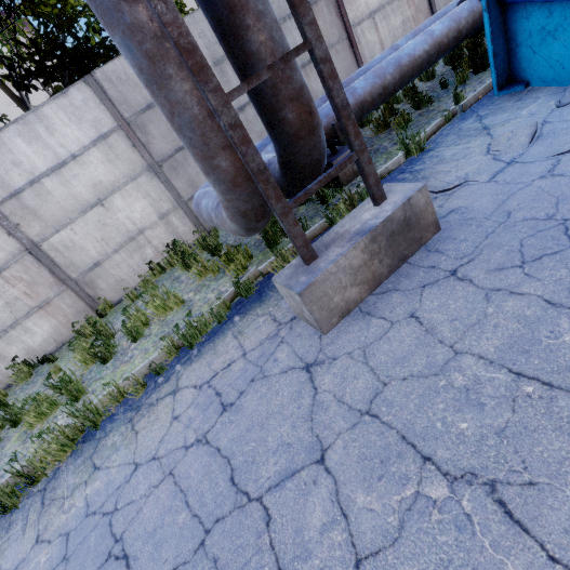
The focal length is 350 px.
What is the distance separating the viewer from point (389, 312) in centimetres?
324

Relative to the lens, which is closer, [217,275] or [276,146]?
[276,146]

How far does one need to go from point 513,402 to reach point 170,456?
9.45 feet

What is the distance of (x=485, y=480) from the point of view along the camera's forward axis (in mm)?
1863

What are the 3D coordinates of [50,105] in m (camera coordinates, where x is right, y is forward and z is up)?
(-4.31, 6.47, 3.29)

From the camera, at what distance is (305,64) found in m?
8.36

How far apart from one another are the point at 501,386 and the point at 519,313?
66cm

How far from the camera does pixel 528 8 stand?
4724mm

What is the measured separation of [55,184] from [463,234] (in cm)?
720

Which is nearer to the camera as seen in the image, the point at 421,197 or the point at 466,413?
the point at 466,413

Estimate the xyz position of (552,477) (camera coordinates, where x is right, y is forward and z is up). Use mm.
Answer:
(1360, 1732, -982)

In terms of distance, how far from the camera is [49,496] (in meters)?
3.71

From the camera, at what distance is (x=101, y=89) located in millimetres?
6711

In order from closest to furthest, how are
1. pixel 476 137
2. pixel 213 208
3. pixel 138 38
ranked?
pixel 138 38 → pixel 213 208 → pixel 476 137

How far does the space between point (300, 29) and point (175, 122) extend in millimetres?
1306

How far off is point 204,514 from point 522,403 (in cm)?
234

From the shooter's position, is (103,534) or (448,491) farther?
(103,534)

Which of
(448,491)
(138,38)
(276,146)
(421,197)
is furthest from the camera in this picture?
(276,146)

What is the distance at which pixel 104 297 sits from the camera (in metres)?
7.65

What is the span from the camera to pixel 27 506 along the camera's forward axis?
377cm

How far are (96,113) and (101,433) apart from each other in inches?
234

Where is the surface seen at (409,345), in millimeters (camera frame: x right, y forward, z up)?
(1022, 2825, -501)

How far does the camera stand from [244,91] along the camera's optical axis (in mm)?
2751
